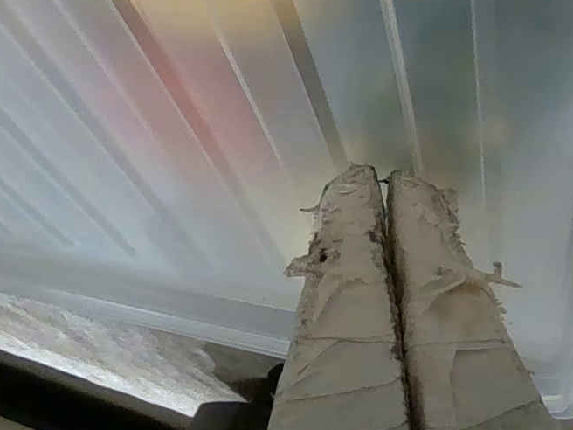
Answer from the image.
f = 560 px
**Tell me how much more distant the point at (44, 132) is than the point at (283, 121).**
74 millimetres

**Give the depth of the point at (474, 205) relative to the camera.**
205 millimetres

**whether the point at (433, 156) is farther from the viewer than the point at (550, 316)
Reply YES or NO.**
NO

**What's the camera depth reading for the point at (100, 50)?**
222 millimetres

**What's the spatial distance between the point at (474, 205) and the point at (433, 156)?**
27 millimetres

